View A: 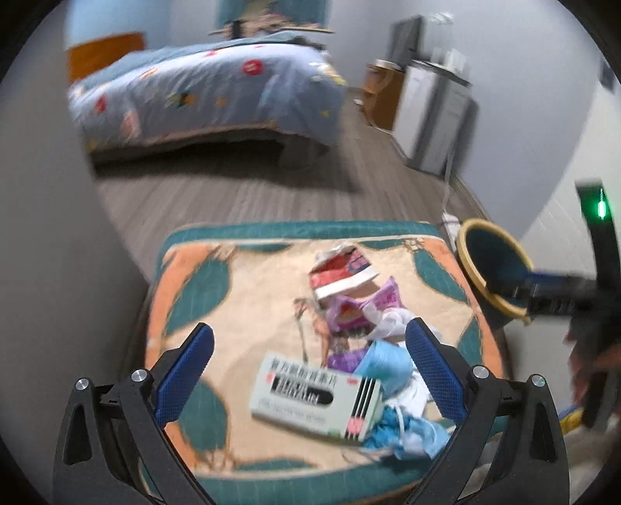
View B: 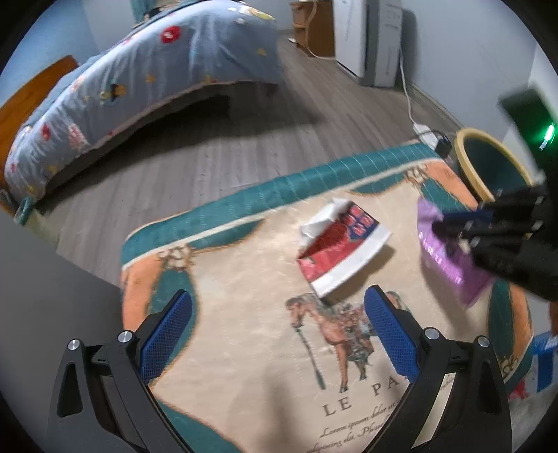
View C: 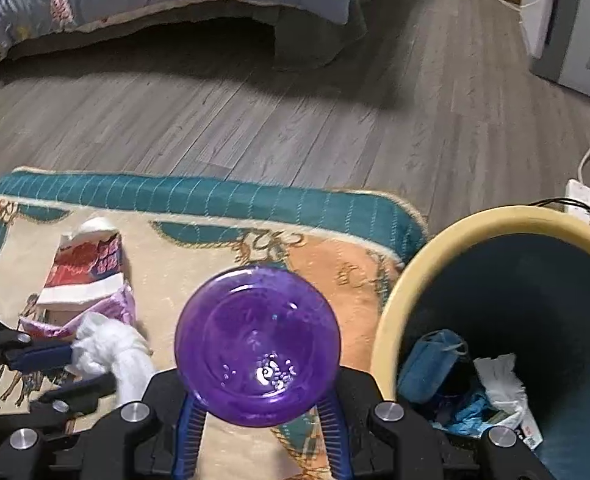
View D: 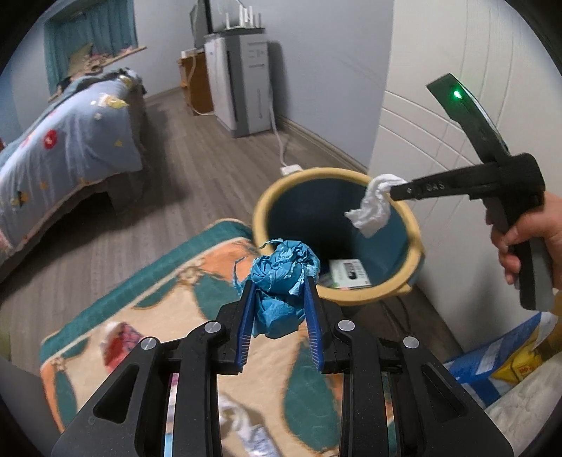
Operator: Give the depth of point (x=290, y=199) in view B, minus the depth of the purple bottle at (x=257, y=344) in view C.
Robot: 17.3 centimetres
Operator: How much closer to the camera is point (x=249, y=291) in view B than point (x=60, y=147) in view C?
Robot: 61.0 centimetres
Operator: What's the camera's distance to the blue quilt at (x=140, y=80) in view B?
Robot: 51.8 centimetres
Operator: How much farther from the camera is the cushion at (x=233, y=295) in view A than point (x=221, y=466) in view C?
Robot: 12.0 centimetres
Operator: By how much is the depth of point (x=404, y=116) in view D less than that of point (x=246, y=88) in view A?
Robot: 35.4 centimetres
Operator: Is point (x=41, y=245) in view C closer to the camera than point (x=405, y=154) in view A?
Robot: yes
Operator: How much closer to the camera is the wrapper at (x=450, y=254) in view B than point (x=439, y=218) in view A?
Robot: 75.8 centimetres
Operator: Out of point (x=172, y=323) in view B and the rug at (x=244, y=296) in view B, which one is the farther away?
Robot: the rug at (x=244, y=296) in view B
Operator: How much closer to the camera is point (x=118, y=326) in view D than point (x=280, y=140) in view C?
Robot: 51.3 centimetres
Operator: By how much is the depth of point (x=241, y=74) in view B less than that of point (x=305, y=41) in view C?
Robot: 23.8 centimetres
